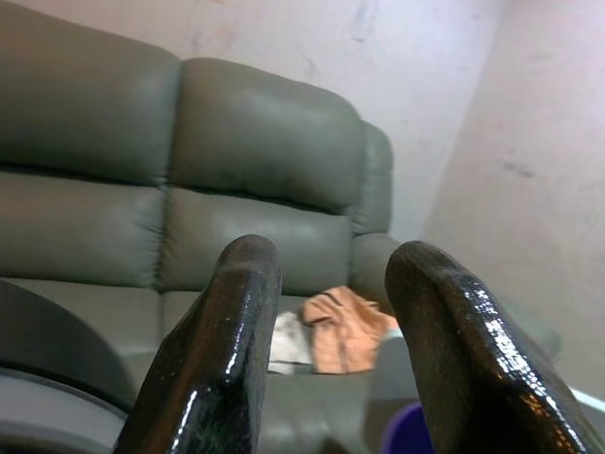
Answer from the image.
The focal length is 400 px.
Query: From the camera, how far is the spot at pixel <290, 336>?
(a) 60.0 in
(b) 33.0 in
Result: b
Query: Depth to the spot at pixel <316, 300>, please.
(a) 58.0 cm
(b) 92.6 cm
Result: b
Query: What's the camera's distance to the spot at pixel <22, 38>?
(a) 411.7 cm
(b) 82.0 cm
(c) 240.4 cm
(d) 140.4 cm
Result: b
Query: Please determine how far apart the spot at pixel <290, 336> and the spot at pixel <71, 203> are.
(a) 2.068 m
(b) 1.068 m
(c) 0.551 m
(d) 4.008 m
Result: c
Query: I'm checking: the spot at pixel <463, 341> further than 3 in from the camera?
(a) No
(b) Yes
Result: a
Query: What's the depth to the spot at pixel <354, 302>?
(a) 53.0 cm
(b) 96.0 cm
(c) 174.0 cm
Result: b
